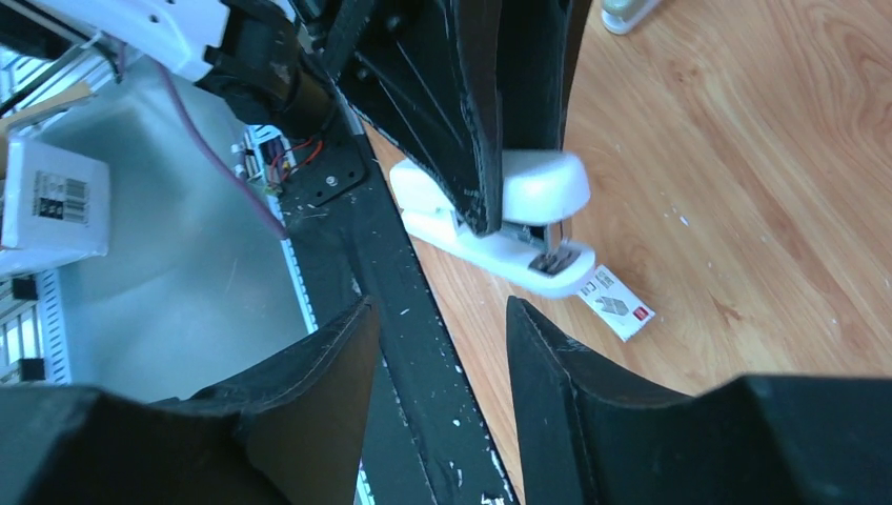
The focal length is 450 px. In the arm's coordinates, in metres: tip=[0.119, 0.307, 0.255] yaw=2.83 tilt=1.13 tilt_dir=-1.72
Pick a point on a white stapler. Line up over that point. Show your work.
White stapler: pixel (530, 255)
Going straight down, the gripper lands at: (532, 333)
Gap right in the picture ~ 0.031 m
Gap up in the picture ~ 0.022 m
Picture right, in the arm's axes = (cos(yaw), sin(yaw)) = (cos(2.83), sin(2.83)) = (-0.952, 0.307)
Picture up, in the arm's axes = (-sin(yaw), cos(yaw)) = (-0.307, -0.952)
Move = gap right * picture right + gap up * picture up = 0.031 * (-0.952, 0.307) + 0.022 * (-0.307, -0.952) = (-0.036, -0.011) m
New position = tip + move = (0.119, 0.307) + (-0.036, -0.011) = (0.083, 0.296) m
Length of the move = sqrt((-0.036)**2 + (-0.011)**2) = 0.038 m
Lined up before moving (within 0.02 m)? 0.038 >= 0.02, so no
